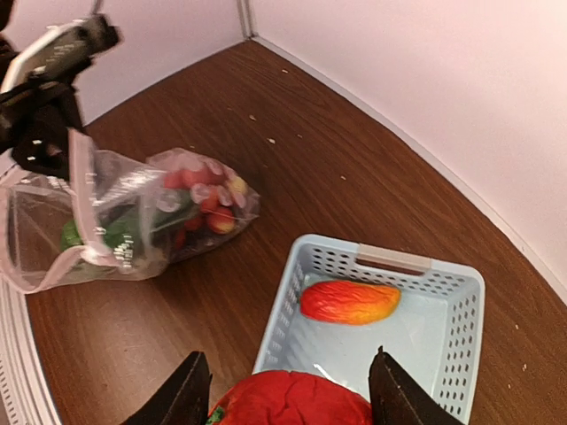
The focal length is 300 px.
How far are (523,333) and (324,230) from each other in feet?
1.068

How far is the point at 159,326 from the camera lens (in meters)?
0.348

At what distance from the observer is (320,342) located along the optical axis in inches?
12.89

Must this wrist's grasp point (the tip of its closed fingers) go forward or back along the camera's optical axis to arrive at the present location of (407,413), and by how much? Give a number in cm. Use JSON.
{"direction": "back", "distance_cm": 3.6}

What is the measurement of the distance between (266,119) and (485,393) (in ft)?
1.805

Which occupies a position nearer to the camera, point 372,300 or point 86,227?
point 86,227

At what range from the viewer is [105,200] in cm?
20.6

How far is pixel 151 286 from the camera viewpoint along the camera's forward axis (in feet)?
1.233

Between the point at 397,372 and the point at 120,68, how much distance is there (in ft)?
2.501

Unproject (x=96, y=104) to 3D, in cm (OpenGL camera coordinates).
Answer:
(-46.1, 25.4, -59.0)

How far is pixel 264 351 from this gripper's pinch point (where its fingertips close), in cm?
18.0

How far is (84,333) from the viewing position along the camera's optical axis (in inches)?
13.40

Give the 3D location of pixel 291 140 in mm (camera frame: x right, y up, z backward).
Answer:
(7, 118, -494)

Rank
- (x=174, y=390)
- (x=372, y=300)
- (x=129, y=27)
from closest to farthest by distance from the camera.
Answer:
1. (x=174, y=390)
2. (x=372, y=300)
3. (x=129, y=27)

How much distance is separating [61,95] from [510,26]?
0.455m

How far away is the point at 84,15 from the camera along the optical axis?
17.11 inches

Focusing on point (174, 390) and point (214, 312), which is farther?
point (214, 312)

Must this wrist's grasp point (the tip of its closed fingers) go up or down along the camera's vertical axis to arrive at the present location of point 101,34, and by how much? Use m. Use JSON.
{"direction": "up", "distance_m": 0.158}

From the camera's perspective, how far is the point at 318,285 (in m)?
0.330

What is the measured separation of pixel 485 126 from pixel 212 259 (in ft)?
1.399

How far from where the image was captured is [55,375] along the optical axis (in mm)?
304

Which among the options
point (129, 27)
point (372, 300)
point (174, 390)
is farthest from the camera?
point (129, 27)

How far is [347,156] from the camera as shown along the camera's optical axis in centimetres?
47.0

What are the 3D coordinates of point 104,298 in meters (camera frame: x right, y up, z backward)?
(-0.267, -0.128, -0.368)

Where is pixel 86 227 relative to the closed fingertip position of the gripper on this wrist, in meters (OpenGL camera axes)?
(-0.127, 0.044, -0.066)

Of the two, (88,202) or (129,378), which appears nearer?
(88,202)

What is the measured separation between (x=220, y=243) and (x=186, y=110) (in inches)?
12.46
